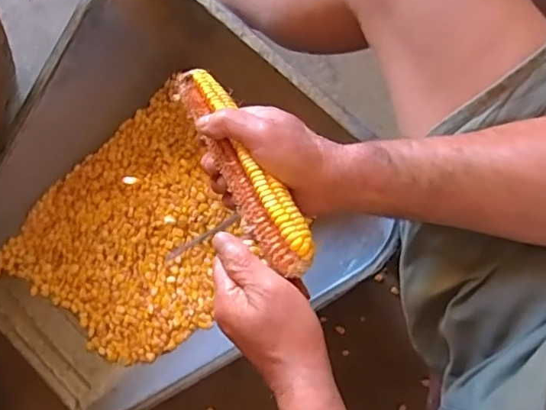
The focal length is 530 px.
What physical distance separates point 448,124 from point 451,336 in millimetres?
174

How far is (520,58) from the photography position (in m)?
0.420

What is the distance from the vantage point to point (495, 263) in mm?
426

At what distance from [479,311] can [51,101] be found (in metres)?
0.511

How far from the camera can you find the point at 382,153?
15.94 inches

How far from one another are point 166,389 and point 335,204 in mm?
326

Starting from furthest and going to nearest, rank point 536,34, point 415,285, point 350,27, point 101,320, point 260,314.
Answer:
point 101,320
point 350,27
point 415,285
point 536,34
point 260,314

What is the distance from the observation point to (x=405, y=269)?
487mm

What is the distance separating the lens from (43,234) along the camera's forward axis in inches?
27.26

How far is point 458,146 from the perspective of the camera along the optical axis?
0.391 metres

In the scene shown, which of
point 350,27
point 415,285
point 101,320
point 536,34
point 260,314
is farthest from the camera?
point 101,320

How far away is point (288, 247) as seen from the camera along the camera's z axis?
0.399 meters

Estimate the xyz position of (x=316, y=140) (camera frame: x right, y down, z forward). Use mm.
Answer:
(34, -51, 421)

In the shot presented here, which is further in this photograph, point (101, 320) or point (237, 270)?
point (101, 320)

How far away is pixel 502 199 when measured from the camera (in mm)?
379

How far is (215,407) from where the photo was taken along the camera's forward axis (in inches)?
29.58

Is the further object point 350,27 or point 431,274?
point 350,27

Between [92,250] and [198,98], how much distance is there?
325 mm

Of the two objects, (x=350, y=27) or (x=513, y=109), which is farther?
(x=350, y=27)

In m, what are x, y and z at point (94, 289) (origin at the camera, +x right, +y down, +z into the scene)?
(-0.234, 0.111, 0.680)

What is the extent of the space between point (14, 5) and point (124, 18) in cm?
33.1

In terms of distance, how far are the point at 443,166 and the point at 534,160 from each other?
0.187ft

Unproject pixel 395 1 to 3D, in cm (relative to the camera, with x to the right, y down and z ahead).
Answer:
(10.2, -17.1, 44.1)
